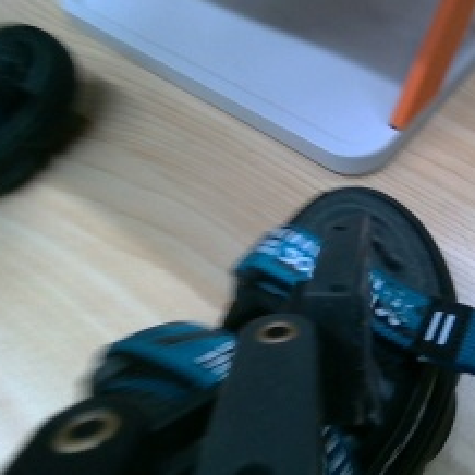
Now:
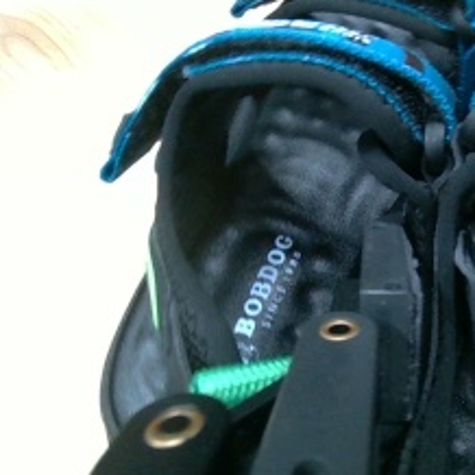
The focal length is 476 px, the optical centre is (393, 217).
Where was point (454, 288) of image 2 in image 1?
moved
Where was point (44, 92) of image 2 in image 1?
out of view
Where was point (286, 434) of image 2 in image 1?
on the gripper
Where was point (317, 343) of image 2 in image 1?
on the gripper
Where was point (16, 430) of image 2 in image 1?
out of view
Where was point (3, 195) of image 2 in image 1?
out of view
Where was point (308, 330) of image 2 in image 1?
on the gripper
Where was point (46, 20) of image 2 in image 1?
out of view
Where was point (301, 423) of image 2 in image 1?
on the gripper
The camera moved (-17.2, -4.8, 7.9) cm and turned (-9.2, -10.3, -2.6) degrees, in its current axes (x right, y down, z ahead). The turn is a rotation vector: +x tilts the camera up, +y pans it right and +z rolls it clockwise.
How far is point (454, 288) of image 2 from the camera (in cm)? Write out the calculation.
Match in image 1: it moved, so can't triangulate
Estimated depth ≈ 9.0 cm
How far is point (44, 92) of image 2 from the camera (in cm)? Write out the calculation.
Match in image 1: out of view, so can't triangulate
Estimated depth ≈ 20.9 cm
